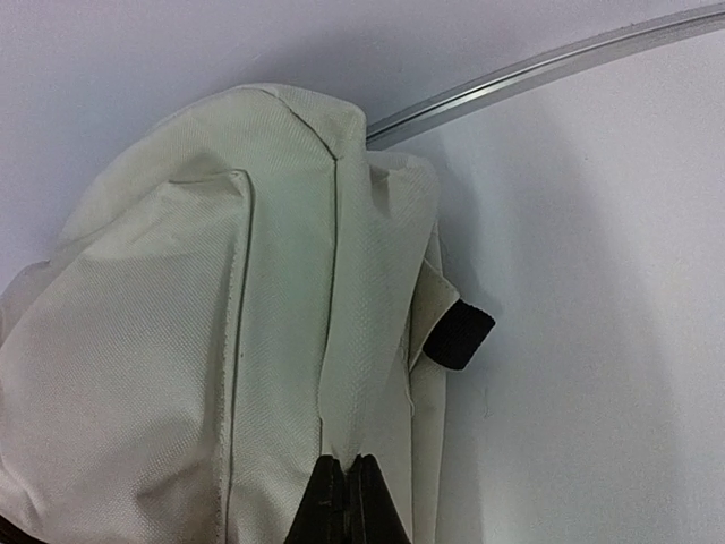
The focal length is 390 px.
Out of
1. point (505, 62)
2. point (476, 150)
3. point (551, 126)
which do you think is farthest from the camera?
point (505, 62)

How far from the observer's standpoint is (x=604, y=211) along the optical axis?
16.2 centimetres

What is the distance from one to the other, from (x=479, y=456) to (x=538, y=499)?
34mm

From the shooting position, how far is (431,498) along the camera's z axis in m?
0.159

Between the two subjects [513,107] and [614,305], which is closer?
[614,305]

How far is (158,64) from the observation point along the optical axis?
0.739 feet

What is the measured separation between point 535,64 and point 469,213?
13.1 cm

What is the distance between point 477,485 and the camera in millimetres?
152

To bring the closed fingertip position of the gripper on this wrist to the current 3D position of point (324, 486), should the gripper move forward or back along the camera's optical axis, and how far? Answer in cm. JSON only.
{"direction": "back", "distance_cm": 1.8}

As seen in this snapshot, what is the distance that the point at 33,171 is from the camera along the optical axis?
295mm

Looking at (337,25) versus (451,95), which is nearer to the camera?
(337,25)

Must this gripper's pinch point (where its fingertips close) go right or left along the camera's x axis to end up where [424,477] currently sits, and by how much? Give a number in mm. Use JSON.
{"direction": "right", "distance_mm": 30}

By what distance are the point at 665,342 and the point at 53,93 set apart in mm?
421

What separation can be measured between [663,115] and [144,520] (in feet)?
1.059

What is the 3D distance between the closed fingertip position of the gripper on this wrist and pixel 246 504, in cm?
6.9

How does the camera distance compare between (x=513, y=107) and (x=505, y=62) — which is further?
(x=505, y=62)

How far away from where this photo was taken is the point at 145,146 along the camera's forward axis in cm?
20.0

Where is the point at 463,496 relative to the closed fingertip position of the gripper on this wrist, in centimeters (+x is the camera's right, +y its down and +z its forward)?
(4.8, 5.1, 5.9)

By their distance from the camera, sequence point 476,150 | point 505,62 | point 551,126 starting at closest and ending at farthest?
point 551,126
point 476,150
point 505,62

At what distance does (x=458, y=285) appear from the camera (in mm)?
195

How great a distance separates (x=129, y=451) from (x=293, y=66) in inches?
9.89

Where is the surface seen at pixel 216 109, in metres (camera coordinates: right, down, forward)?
(-0.071, -0.084, 0.181)

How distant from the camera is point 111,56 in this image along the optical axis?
0.209 m

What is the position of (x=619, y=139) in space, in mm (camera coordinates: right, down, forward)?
(141, -71, 167)

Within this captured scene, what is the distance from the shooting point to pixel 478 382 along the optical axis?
0.560ft

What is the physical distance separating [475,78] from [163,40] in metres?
0.221

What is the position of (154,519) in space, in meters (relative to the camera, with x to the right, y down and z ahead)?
(-0.085, 0.105, 0.128)
